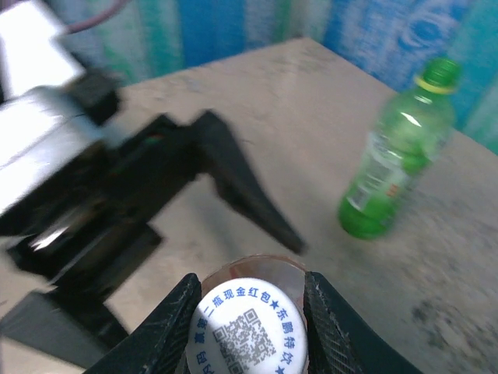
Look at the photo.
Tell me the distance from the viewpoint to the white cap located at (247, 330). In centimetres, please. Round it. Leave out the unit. 7
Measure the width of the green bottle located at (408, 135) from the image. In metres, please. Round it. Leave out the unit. 0.06
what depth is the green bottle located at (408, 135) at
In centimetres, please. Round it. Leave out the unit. 26
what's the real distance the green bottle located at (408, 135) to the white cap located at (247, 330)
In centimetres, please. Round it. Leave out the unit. 25
